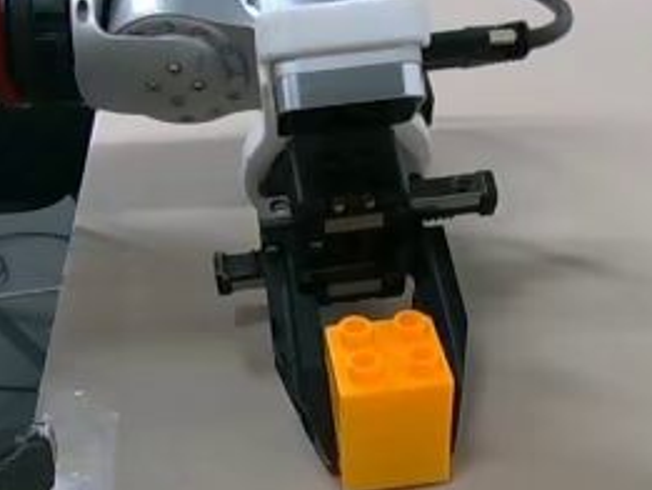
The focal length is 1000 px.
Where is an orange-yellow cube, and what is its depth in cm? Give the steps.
Position in the image: (390, 371)
Endpoints: (384, 322), (403, 486)
Span in the image = √((403 - 384)² + (486 - 322)²) = 165 px
Actual span ≈ 4.6 cm
Distance = focal length · actual span / span in the image = 1000 · 4.6 / 165 = 27.9 cm
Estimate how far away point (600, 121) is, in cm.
45.1
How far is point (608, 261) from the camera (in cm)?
36.4
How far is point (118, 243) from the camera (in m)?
0.41
